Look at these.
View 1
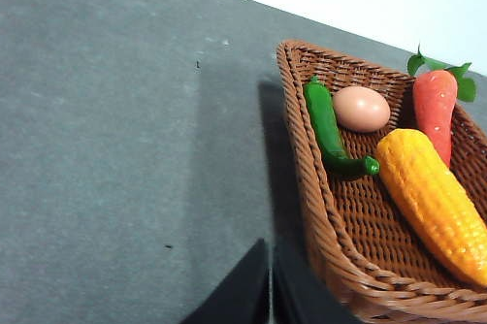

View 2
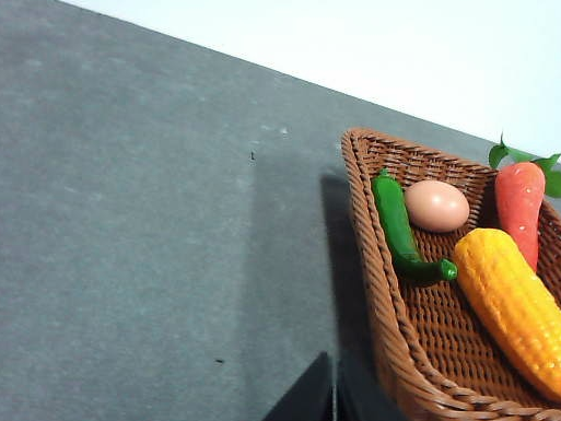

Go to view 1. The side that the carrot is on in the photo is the right.
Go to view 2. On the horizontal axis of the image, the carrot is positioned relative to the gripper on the right.
